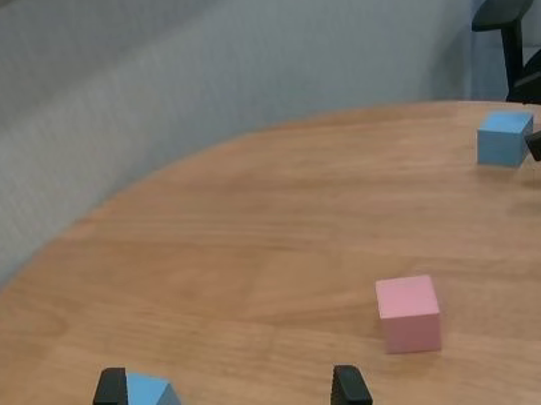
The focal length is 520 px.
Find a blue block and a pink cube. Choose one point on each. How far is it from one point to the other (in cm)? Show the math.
Blue block: at (503, 133), depth: about 38.2 cm
Pink cube: at (408, 304), depth: about 28.2 cm
Offset across the image: about 15.8 cm
Depth offset = 38.2 - 28.2 = 10.0 cm
Straight-line distance = sqrt(offset across the image^2 + depth offset^2) = sqrt(15.8^2 + 10.0^2) = 18.7 cm
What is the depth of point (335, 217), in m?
0.414
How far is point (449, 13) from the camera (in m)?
1.133
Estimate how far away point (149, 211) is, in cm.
51.5
